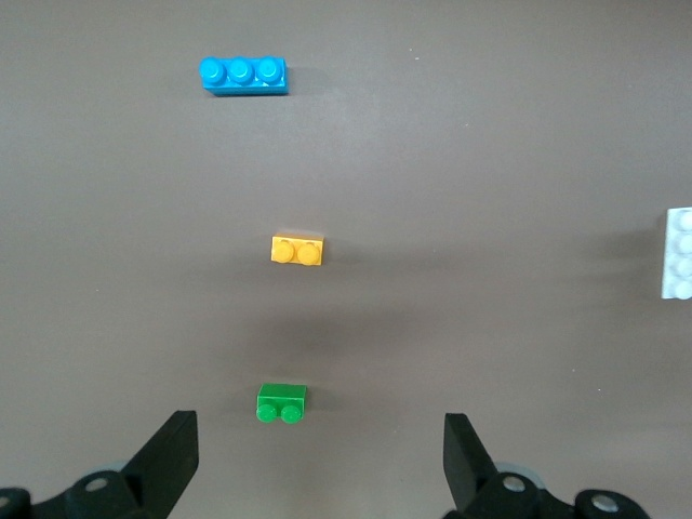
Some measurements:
**Question:** To push the blue three-stud brick seen at column 227, row 76 off the nearer of the photo's left and right edges, which side of it do I poke, right or left?
**Answer:** Right.

**Question:** When listing objects in order starting from the image's right edge, does the yellow block seen at column 289, row 248 come after or before the gripper?
**Answer:** After.

